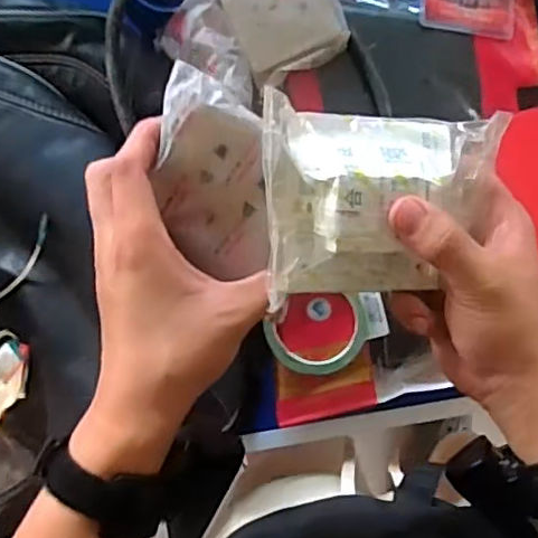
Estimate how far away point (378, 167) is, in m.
0.311
